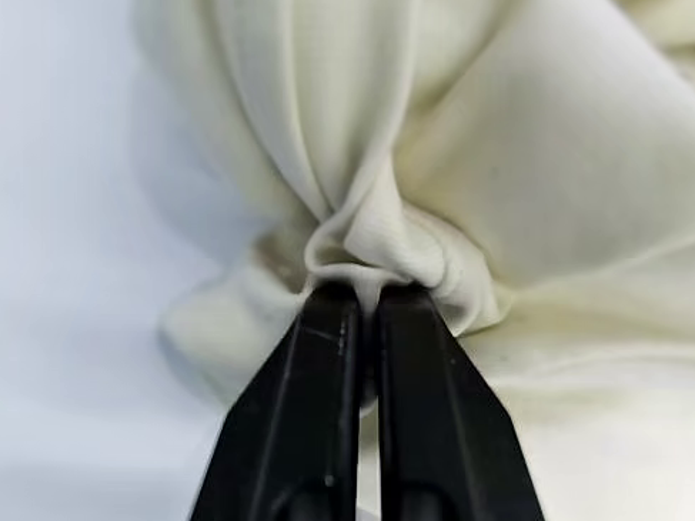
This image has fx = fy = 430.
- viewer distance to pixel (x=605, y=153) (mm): 65
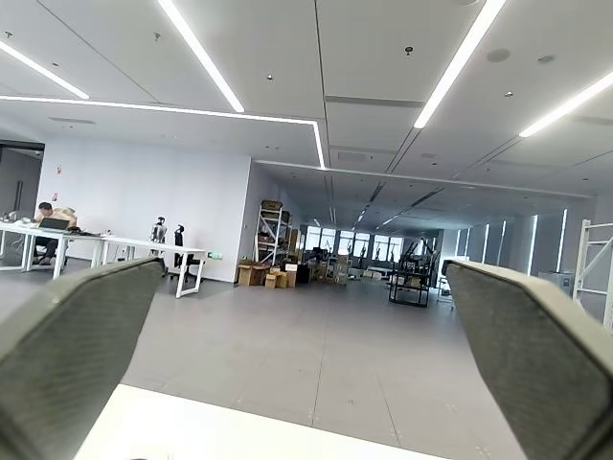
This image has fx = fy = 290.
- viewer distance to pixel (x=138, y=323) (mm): 85
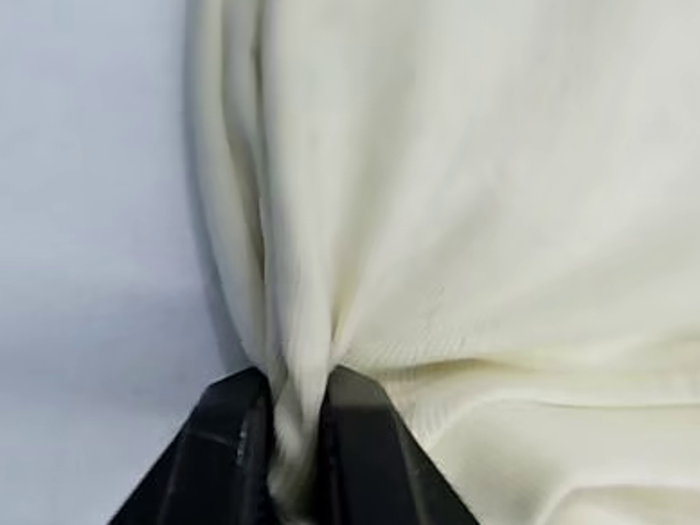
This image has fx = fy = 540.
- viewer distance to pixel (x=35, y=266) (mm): 80
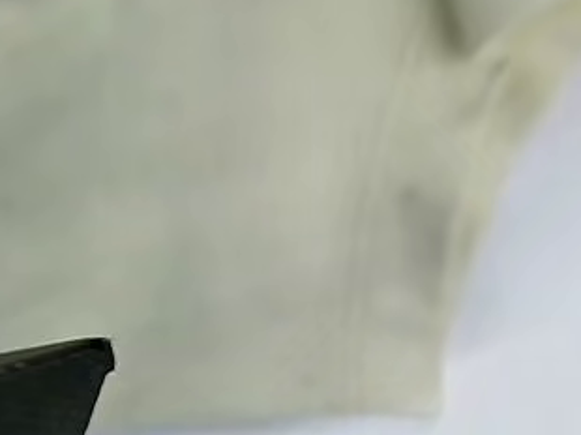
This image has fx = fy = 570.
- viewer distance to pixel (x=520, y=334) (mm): 143
